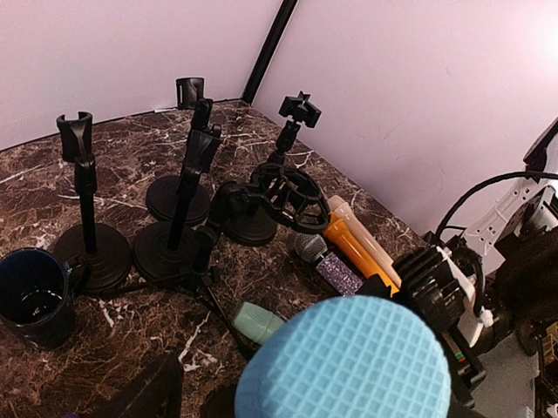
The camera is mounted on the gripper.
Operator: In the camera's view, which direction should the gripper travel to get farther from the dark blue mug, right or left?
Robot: Right.
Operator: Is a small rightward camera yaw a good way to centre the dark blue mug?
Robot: No.
